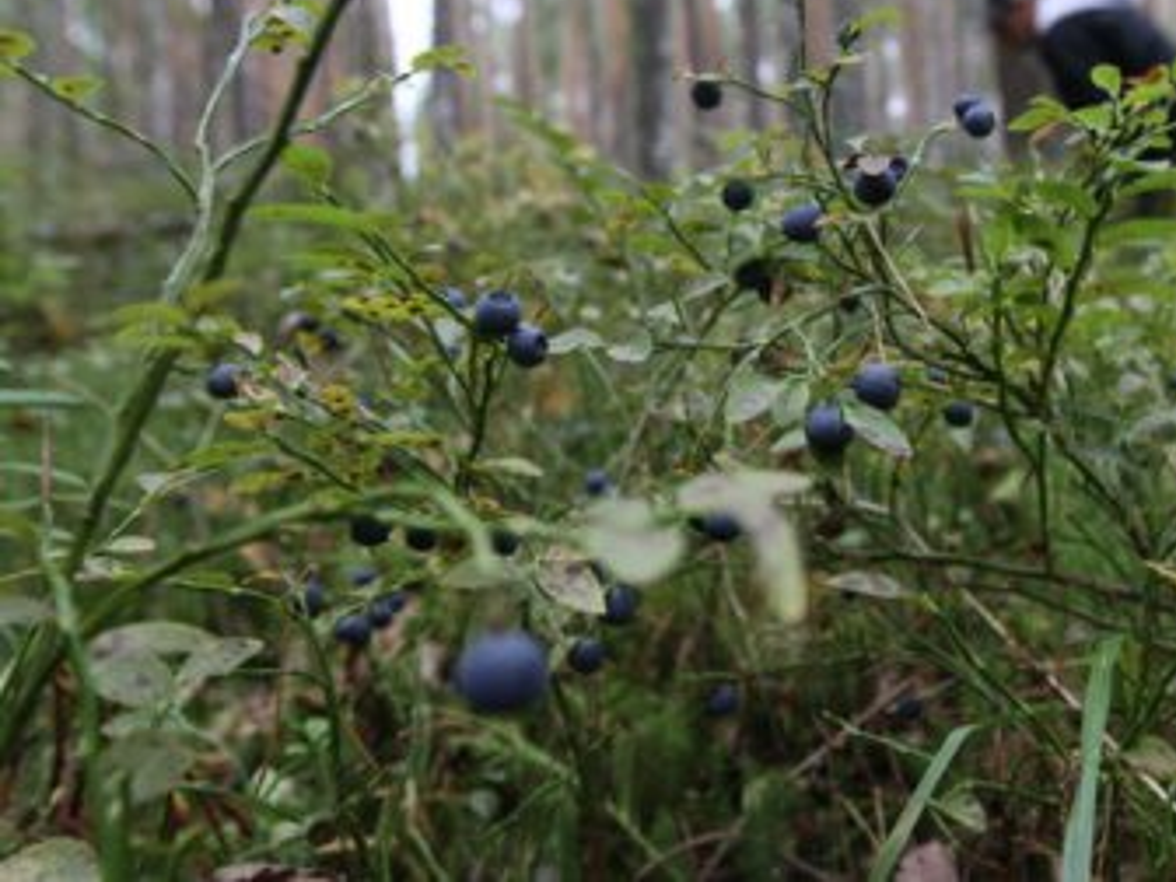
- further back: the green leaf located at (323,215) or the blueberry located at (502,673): the green leaf
